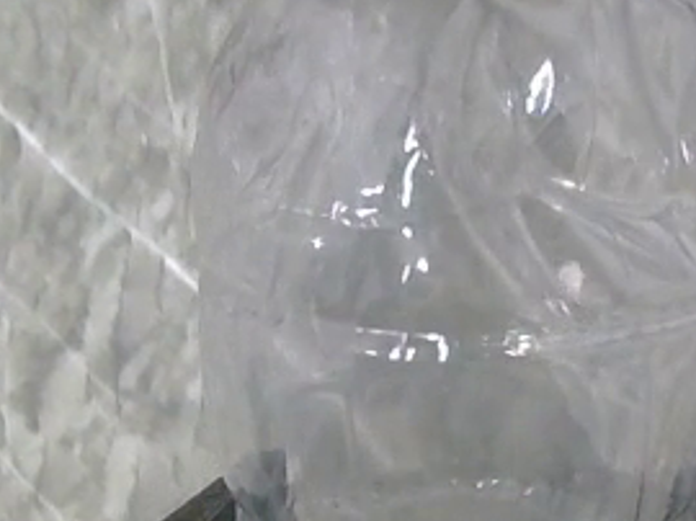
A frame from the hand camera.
- What is the distance between the camera and the surface at (351, 194)?
A. 4.7 centimetres
B. 9.6 centimetres
- B.
- Find the distance between the surface at (277, 199) and the surface at (336, 372).
- 1.8 centimetres
- distance the surface at (184, 207) and the surface at (351, 194)
A. 46.3 centimetres
B. 25.2 centimetres
- B.
